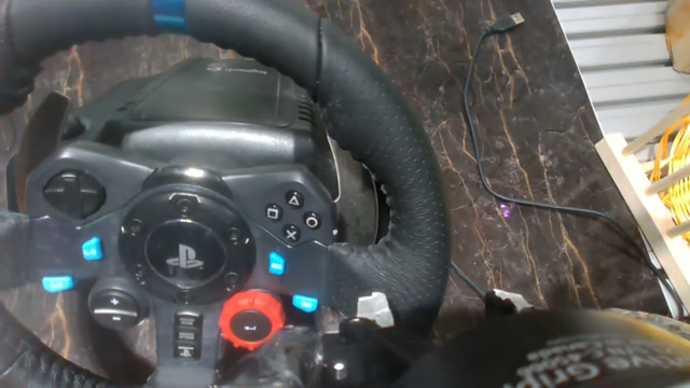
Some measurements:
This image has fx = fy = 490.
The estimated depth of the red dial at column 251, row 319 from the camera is 27 centimetres.
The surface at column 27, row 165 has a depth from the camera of 26 centimetres.
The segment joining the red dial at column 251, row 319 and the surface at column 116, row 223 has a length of 9 centimetres.
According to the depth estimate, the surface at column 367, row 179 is 29 centimetres from the camera.
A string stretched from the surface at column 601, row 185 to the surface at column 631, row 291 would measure 10 centimetres.
